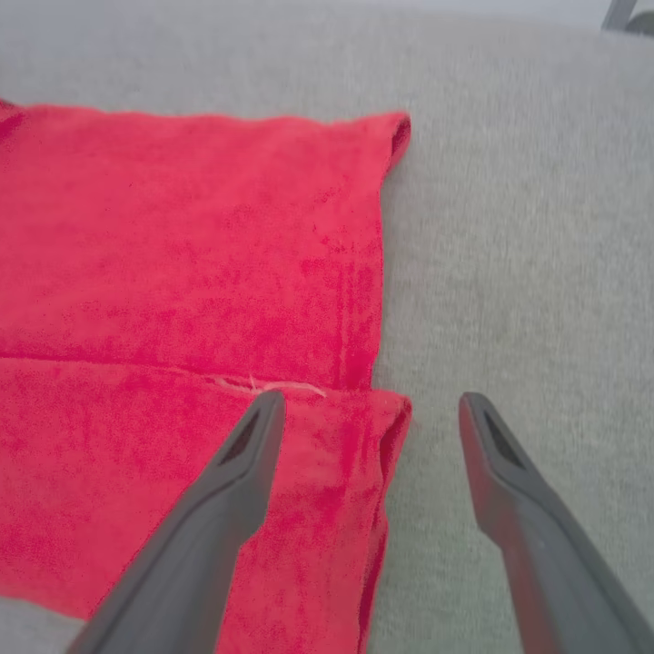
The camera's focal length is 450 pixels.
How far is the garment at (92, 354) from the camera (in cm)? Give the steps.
Physical size ≈ 22.7 cm
Edges: (74, 615), (110, 114)
Size in the image = √((110 - 74)² + (615 - 114)²) = 502 px
Distance from the camera = focal length × physical size / size in the image = 450 × 22.7 / 502 = 20.3 cm
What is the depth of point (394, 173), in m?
0.230
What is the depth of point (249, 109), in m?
0.249
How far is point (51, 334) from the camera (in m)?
0.186
